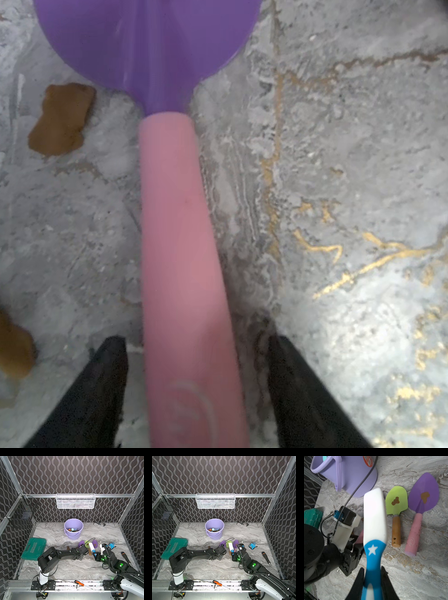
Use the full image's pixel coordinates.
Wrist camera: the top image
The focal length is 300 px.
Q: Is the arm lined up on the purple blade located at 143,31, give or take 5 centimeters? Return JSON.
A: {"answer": false}
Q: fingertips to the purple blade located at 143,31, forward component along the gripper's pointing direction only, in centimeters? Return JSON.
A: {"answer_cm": 4.7}
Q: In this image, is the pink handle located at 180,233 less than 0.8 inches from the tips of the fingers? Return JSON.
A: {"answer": false}
